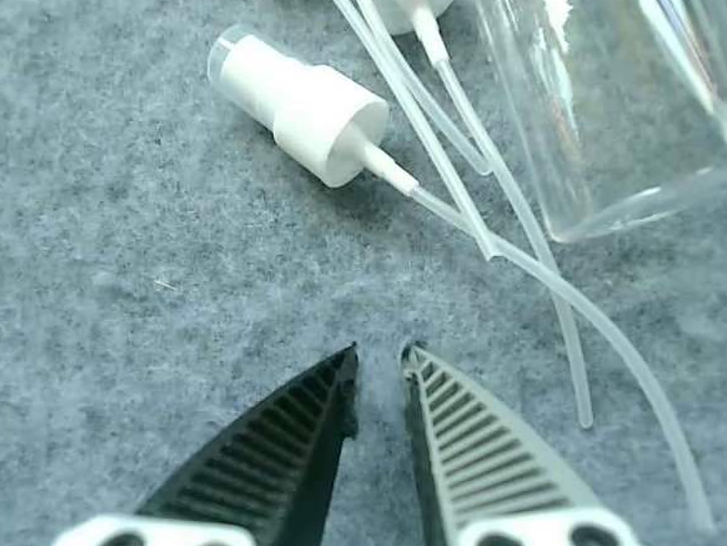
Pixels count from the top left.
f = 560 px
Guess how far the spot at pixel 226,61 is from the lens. 5.3 in
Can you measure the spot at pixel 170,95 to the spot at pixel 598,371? 5.1 in
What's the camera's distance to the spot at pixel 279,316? 5.6 in
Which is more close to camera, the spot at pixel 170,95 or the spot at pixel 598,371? The spot at pixel 598,371
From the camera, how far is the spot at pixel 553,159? 5.2 in
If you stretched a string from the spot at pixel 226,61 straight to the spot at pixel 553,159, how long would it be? 3.2 in
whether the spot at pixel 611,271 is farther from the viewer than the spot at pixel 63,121 No
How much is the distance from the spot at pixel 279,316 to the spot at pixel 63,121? 3.3 in
